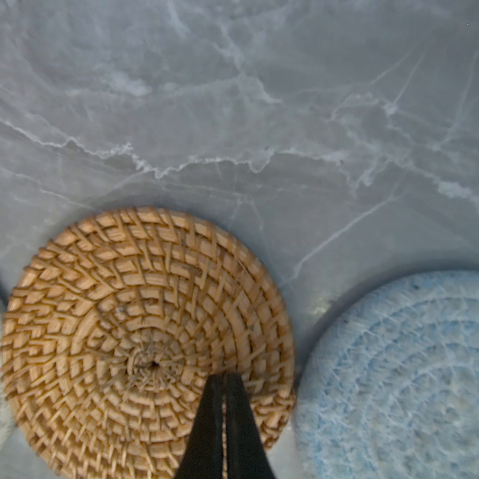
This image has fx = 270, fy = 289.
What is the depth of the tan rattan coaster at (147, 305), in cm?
9.8
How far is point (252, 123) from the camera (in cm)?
9.3
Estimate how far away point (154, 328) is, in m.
0.098
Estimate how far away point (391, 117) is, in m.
0.090
